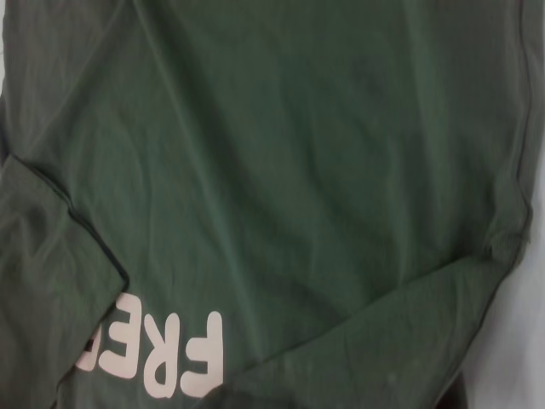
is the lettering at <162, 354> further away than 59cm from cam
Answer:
no
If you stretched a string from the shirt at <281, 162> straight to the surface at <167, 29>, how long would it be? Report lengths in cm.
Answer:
15.6
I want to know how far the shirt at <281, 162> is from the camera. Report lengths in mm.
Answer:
280
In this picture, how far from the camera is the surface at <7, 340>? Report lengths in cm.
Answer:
41.9
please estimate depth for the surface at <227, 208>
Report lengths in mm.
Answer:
297
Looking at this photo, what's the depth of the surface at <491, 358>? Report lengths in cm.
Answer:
19.8
